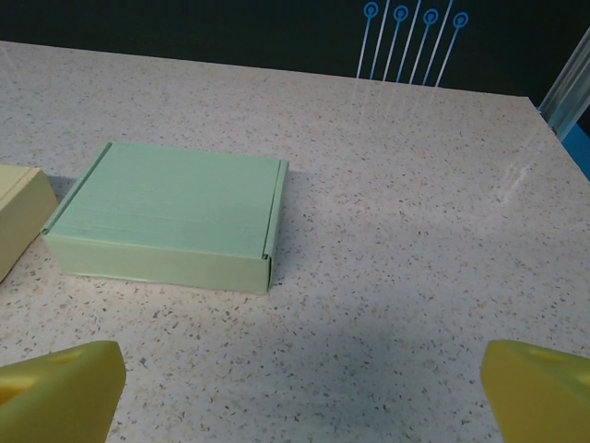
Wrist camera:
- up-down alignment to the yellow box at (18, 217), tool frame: 35mm down
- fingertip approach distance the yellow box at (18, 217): 162mm
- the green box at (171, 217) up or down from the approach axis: down
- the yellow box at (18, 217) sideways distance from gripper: 200mm to the left
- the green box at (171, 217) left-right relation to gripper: left
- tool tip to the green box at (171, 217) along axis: 155mm
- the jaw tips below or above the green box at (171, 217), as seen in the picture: below
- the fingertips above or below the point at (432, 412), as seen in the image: above
